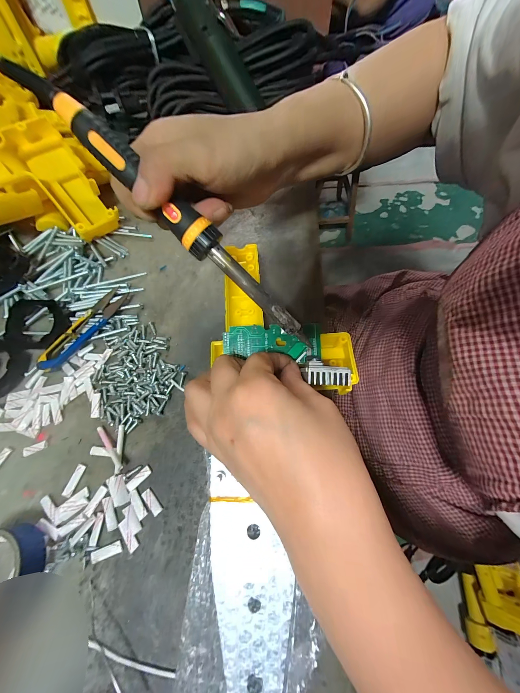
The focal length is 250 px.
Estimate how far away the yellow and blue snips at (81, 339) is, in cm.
24.1
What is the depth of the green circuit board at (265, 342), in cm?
20.8
